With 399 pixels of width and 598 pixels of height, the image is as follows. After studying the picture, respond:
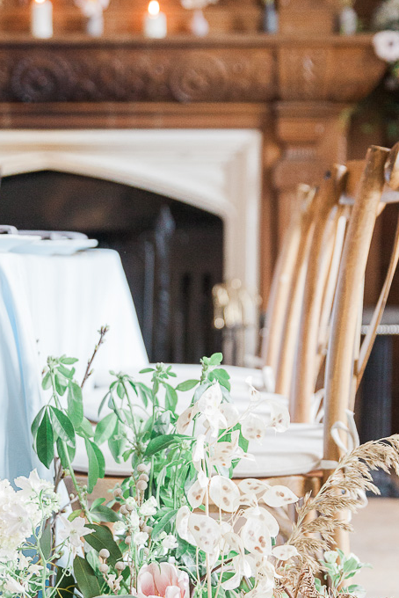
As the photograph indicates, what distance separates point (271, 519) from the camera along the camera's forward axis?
1.07m

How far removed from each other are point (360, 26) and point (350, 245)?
9.28 feet

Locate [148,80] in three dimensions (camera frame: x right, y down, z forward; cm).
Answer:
(-17, -71, 393)

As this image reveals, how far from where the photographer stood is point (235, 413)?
3.76ft

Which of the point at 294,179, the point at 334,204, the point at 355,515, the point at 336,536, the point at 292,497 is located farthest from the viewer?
the point at 294,179

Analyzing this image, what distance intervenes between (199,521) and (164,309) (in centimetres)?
307

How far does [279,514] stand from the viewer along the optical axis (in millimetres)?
1543

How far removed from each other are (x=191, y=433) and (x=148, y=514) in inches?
4.2

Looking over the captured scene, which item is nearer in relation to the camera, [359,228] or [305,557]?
[305,557]

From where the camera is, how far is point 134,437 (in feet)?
3.83

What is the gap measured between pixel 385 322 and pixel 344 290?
2225 millimetres

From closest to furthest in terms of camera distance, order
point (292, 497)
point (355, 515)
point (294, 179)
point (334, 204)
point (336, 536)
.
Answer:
point (292, 497) → point (336, 536) → point (334, 204) → point (355, 515) → point (294, 179)

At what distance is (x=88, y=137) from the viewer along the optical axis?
4.02 metres

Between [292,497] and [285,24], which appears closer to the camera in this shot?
[292,497]

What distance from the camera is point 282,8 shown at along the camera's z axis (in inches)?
158

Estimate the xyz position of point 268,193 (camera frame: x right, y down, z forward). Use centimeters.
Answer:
(23, -35, 402)

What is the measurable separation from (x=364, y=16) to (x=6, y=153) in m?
1.33

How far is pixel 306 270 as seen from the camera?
2175 millimetres

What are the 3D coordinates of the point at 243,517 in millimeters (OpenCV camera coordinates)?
(48, 235, 1238)

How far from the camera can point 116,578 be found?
1086 mm

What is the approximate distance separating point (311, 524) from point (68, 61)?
117 inches

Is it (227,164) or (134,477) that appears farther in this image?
(227,164)

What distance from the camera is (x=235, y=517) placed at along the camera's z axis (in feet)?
3.69
